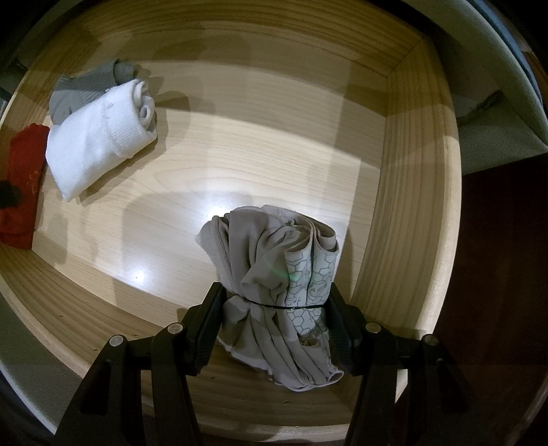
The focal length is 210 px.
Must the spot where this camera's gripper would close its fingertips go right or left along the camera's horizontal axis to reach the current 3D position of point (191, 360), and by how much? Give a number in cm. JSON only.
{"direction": "left", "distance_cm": 3.1}

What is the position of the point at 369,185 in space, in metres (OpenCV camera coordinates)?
(0.074, -0.036, 0.148)

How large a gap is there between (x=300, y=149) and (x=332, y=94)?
0.064 meters

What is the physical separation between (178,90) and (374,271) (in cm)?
20.4

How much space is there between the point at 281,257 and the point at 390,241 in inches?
3.08

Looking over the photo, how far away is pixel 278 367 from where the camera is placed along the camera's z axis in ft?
0.281

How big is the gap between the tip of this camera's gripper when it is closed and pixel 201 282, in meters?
0.050

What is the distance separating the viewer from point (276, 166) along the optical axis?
0.460 feet

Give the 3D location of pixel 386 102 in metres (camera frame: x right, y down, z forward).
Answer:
(0.107, -0.123, 0.151)

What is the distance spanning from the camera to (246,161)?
0.138 m

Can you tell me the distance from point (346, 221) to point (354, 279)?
0.044m

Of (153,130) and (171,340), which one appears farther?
(153,130)

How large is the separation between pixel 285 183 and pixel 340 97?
94mm

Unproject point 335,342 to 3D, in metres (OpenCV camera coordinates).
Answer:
(0.028, 0.049, 0.082)

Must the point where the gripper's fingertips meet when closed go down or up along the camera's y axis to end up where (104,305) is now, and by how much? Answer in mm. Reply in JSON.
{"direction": "down", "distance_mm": 23}

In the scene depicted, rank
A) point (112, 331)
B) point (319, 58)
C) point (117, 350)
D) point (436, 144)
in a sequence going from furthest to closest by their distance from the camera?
1. point (319, 58)
2. point (112, 331)
3. point (436, 144)
4. point (117, 350)

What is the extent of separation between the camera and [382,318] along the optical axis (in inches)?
4.23

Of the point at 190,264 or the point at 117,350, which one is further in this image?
the point at 190,264

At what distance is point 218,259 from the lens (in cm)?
9.9

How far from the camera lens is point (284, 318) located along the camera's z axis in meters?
0.089

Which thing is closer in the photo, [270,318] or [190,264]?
[270,318]

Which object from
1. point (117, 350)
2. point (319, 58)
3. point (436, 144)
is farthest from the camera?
point (319, 58)

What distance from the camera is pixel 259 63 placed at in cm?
13.8

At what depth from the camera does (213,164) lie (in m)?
0.136

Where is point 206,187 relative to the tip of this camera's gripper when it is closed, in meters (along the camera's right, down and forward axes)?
(-0.046, -0.067, 0.006)

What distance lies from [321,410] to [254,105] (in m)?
0.219

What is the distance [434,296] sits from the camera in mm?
75
